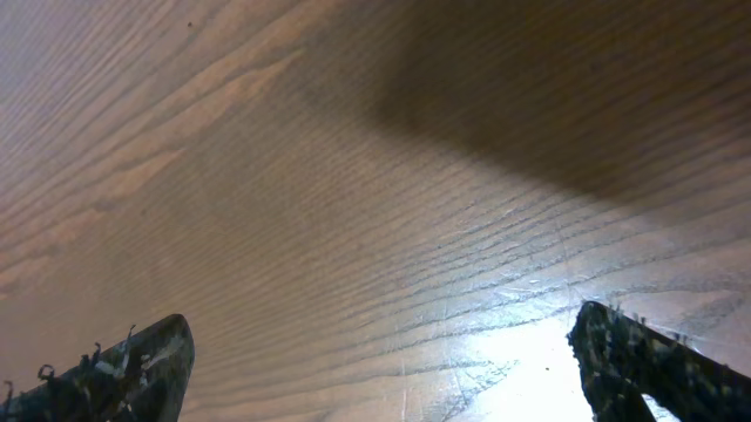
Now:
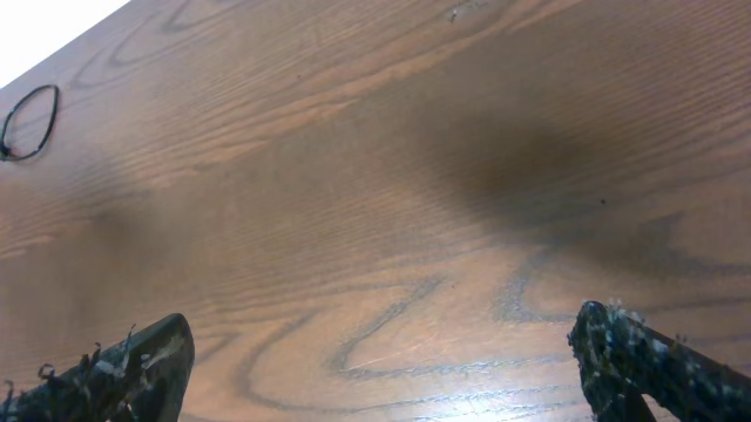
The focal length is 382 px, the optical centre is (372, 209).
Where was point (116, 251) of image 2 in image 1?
[50, 332]
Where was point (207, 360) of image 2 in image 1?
out of view
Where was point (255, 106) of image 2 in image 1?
[142, 92]
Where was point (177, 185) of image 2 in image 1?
[86, 235]
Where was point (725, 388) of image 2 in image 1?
on the gripper
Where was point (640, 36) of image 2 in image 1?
out of view
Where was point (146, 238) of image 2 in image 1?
[77, 313]
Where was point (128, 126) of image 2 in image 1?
out of view
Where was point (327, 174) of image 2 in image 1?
[289, 194]
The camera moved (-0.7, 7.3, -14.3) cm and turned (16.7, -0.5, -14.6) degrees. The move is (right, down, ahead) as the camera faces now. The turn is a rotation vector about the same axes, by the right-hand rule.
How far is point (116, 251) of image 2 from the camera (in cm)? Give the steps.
Match in image 1: (50, 332)
Lens distortion: small
Corrected for the turn = (50, 332) rotated by (-16.7, 0.5, 14.6) degrees = (-18, 367)
Parallax in x = -18 − 116 = -134 px
Pixels from centre = -18 − 372 = -390 px
Depth = (focal length × move right − pixels from centre × move ahead) / parallax = (382 × (-0.7) − (-390) × (-14.3)) / (-134) = (-267.4 − 5577) / (-134) = -5844.4 / (-134) = 43.6 cm
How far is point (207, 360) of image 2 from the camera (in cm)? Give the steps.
Match in image 1: out of view, so can't triangulate
Estimated depth ≈ 34.7 cm
